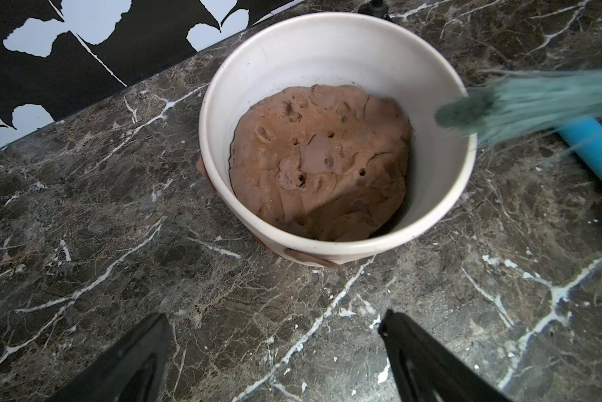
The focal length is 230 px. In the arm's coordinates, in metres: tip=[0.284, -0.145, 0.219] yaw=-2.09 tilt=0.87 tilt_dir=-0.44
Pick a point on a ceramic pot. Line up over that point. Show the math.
Ceramic pot: at (307, 35)
Where the gripper would land: (292, 304)
Gap right in the picture ~ 0.029 m
Gap up in the picture ~ 0.226 m
Picture right, in the arm's axes = (cos(yaw), sin(yaw)) = (cos(-2.09), sin(-2.09)) = (-0.496, -0.868)
Picture up, in the arm's axes = (-sin(yaw), cos(yaw)) = (0.868, -0.496)
Move = gap right * picture right + gap up * picture up = 0.029 * (-0.496, -0.868) + 0.226 * (0.868, -0.496) = (0.182, -0.137) m
New position = tip + move = (0.284, -0.145) + (0.182, -0.137) = (0.466, -0.282) m
Length of the move = sqrt(0.182**2 + (-0.137)**2) = 0.228 m
Lined up before moving (within 0.02 m)? 0.228 >= 0.02, so no
